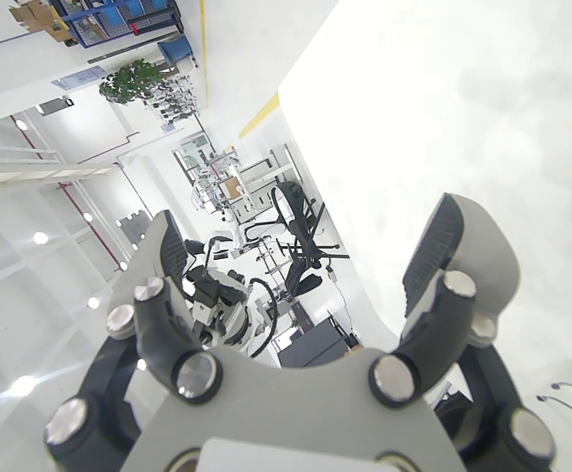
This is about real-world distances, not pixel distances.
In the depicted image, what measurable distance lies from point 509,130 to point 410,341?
0.171 meters

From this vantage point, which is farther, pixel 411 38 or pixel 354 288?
pixel 354 288

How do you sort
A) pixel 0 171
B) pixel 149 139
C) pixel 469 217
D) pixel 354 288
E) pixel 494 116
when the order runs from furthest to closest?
pixel 149 139 > pixel 0 171 > pixel 354 288 > pixel 494 116 > pixel 469 217

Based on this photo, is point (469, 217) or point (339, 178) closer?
point (469, 217)

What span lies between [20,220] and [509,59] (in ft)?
21.832

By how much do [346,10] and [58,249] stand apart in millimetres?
6727

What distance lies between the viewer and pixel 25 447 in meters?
3.760

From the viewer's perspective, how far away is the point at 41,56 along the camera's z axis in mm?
3626

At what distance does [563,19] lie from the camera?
101 millimetres

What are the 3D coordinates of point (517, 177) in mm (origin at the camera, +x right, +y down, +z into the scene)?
(160, -41, 165)

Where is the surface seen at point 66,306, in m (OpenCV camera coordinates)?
(-3.842, 1.149, 5.022)

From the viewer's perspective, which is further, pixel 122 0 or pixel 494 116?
pixel 122 0

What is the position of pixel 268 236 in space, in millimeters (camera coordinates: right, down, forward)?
(-206, -33, 3345)

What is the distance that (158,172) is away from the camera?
20.835 feet

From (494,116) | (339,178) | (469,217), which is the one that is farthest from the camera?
(339,178)

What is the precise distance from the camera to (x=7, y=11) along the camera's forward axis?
3233 millimetres

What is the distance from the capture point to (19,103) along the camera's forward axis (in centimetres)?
390.0

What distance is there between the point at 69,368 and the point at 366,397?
6086 mm

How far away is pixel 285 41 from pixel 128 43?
4099 millimetres

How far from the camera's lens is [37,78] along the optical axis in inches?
144.06

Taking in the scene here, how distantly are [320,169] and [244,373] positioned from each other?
0.447 meters

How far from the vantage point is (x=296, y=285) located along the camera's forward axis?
2.598 meters

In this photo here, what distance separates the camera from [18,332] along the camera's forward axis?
4128 millimetres
